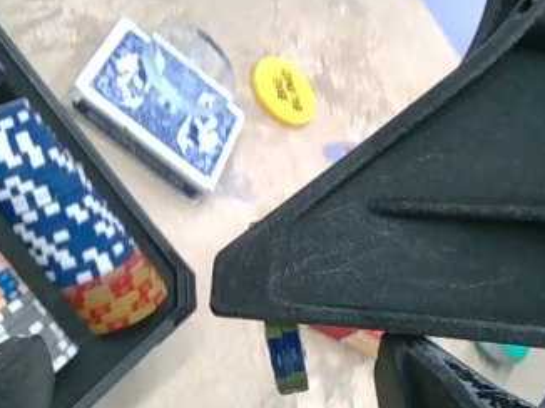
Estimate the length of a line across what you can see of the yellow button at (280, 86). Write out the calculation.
Physical size ≈ 5.0 cm
Opposite edges: (258, 64), (311, 117)
Size in pixels = √((311 − 258)² + (117 − 64)²) = 75 px
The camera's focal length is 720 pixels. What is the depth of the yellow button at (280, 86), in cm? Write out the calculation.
Distance from the camera = focal length × physical size / size in pixels = 720 × 5.0 / 75 = 48.0 cm
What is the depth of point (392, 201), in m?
0.137
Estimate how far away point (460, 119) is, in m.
0.137
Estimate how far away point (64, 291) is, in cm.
26.9
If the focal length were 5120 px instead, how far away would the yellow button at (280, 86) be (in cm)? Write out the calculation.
Distance from the camera = focal length × physical size / size in pixels = 5120 × 5.0 / 75 = 341.3 cm
